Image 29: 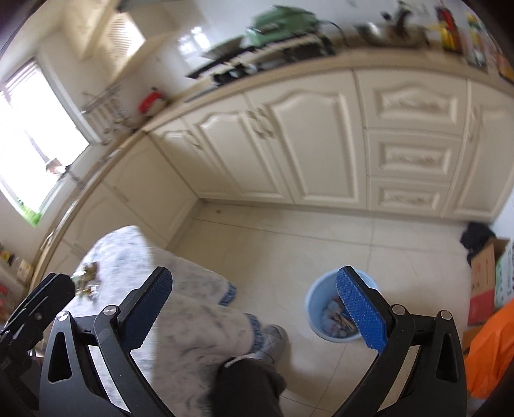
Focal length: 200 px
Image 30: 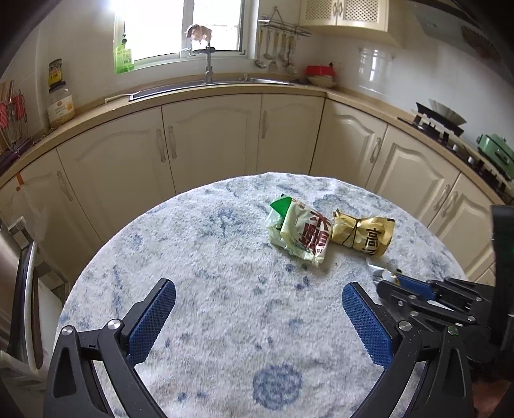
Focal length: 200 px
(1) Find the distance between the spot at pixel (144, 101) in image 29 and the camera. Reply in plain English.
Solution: Relative to the camera, the spot at pixel (144, 101) in image 29 sits at a depth of 136.7 centimetres.
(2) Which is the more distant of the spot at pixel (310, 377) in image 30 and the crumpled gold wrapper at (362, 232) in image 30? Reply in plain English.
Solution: Between the crumpled gold wrapper at (362, 232) in image 30 and the spot at pixel (310, 377) in image 30, the one that lies farther from the camera is the crumpled gold wrapper at (362, 232) in image 30.
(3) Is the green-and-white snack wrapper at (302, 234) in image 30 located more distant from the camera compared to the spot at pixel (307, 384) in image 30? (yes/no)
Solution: Yes.
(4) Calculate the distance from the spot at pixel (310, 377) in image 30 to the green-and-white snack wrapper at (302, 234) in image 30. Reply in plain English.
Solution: Measured in 3D, the distance from the spot at pixel (310, 377) in image 30 to the green-and-white snack wrapper at (302, 234) in image 30 is 14.9 centimetres.
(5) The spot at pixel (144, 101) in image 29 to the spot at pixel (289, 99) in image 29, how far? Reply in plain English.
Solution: The distance separating the spot at pixel (144, 101) in image 29 and the spot at pixel (289, 99) in image 29 is roughly 144.4 centimetres.
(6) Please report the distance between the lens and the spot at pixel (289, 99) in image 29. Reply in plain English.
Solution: The estimated depth of the spot at pixel (289, 99) in image 29 from the camera is 60.5 centimetres.
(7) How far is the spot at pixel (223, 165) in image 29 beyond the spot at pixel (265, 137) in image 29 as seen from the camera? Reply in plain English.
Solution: The distance from the camera to the spot at pixel (223, 165) in image 29 exceeds that to the spot at pixel (265, 137) in image 29 by 27.5 centimetres.
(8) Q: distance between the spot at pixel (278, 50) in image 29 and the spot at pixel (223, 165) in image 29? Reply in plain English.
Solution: The Euclidean distance from the spot at pixel (278, 50) in image 29 to the spot at pixel (223, 165) in image 29 measures 67.0 centimetres.
